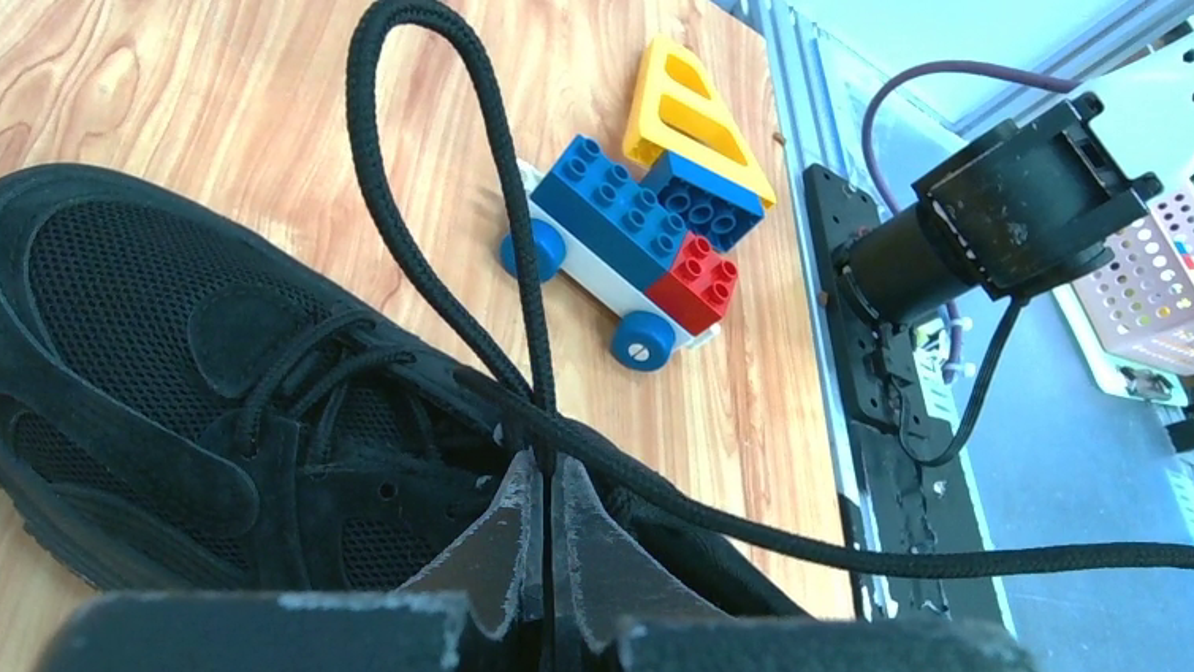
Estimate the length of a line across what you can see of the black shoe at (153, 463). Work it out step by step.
Physical size: about 9.5 cm
Endpoints: (83, 576), (284, 255)
Apparent size = sqrt((284 - 83)^2 + (576 - 255)^2) = 379 px
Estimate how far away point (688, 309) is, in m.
0.295
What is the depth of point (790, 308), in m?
0.408
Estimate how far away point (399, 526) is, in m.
0.145
